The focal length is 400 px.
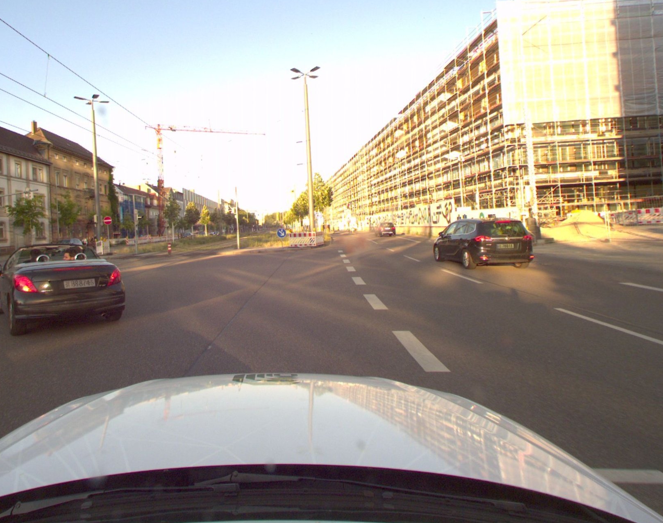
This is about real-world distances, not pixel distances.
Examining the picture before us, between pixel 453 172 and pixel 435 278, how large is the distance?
144 feet

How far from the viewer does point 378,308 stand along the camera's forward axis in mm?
7499

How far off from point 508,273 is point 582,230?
55.6 feet

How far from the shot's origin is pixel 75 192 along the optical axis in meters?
55.5

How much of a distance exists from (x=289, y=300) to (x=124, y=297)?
3340mm

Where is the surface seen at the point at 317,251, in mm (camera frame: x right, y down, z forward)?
(-979, -615, 23227)

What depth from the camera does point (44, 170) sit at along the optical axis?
47.2 m

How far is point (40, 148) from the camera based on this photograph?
47.4 m

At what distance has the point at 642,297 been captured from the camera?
28.9 feet

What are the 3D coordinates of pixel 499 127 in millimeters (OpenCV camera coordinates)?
(16100, -13304, 42101)

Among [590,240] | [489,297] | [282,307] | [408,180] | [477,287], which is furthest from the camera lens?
[408,180]

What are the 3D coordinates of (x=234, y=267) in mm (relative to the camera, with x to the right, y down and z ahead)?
(-3847, 256, 15073)

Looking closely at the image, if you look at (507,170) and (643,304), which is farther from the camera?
(507,170)

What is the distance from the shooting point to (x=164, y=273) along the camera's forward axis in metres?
13.4

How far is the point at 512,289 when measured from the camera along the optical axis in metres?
9.57

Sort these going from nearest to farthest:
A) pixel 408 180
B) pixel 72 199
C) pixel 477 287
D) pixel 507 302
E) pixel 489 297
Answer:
pixel 507 302, pixel 489 297, pixel 477 287, pixel 72 199, pixel 408 180

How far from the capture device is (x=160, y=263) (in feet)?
59.6

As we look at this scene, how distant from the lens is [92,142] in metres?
27.3

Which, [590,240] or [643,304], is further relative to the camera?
[590,240]

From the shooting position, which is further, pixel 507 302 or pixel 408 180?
pixel 408 180

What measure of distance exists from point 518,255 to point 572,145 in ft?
121

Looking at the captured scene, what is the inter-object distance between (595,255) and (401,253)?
24.2 ft

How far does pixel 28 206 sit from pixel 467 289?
151 feet
